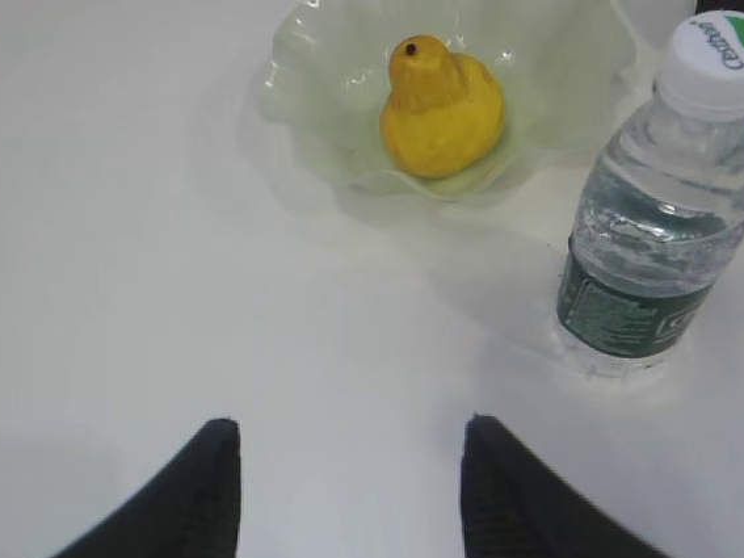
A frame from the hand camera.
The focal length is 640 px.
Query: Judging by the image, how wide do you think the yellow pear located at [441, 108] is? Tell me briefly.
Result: The yellow pear located at [441, 108] has a width of 0.070 metres.
